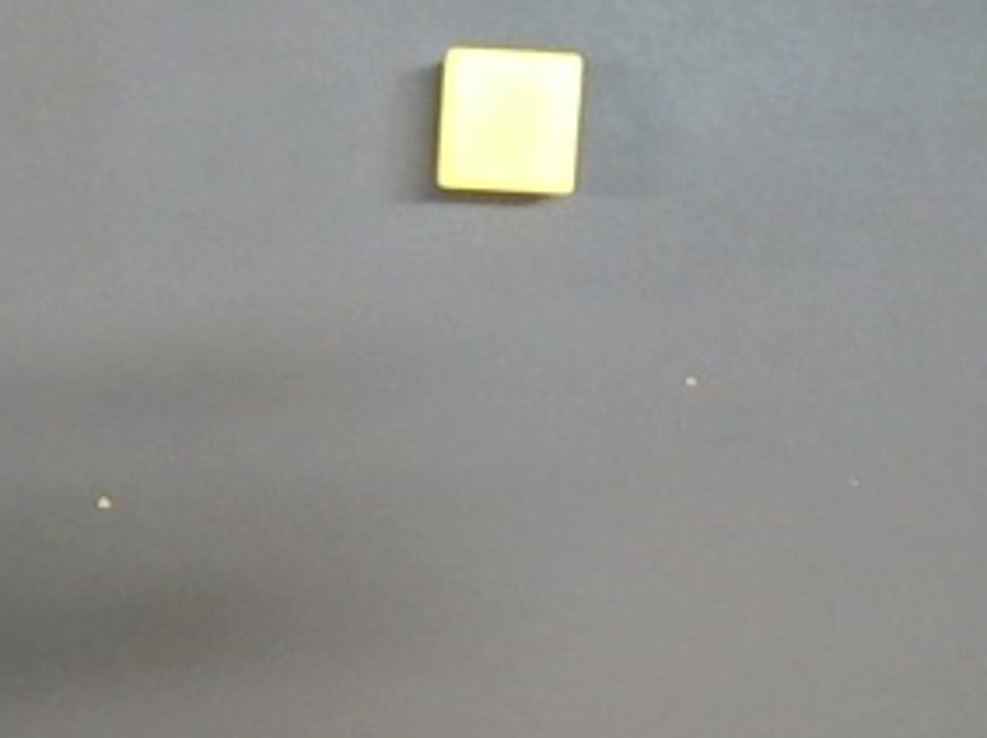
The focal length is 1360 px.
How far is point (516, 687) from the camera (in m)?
0.58
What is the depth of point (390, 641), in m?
0.57
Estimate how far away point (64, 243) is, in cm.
53.6
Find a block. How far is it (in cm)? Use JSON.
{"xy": [516, 124], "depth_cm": 48.9}
